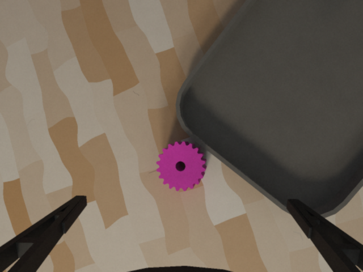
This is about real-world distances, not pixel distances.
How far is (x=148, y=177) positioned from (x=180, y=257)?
0.237 feet

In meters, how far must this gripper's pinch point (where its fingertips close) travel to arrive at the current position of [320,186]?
0.12

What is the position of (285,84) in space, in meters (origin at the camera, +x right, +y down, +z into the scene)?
(0.082, -0.040, 0.198)

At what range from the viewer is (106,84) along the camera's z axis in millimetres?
224

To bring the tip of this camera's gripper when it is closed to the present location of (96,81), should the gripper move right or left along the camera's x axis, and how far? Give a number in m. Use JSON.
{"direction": "left", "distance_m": 0.078}

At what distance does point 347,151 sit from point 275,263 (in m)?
0.10

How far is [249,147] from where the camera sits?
201 millimetres

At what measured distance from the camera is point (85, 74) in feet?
0.74

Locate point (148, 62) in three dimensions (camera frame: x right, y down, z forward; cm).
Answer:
(-2.8, -6.4, 21.8)

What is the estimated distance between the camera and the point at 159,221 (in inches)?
8.43

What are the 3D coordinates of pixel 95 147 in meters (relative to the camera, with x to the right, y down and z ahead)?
(-0.076, 0.010, 0.224)

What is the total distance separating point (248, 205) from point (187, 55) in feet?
0.44

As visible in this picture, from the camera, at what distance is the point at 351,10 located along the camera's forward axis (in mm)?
192

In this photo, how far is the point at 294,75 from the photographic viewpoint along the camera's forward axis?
0.20 metres

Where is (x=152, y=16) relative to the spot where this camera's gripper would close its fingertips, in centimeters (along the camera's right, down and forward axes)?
(-2.8, -13.6, 9.4)

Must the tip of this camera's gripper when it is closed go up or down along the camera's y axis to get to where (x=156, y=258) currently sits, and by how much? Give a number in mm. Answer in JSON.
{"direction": "down", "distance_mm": 72}

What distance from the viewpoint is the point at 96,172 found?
0.733 feet

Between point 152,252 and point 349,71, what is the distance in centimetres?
21.3

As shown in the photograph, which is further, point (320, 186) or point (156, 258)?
point (156, 258)

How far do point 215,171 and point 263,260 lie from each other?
7.9cm

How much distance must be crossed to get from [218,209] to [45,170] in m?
0.16

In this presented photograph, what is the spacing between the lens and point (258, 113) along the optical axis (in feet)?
0.66

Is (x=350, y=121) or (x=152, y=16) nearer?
(x=350, y=121)

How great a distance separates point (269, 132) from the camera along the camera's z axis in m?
0.20
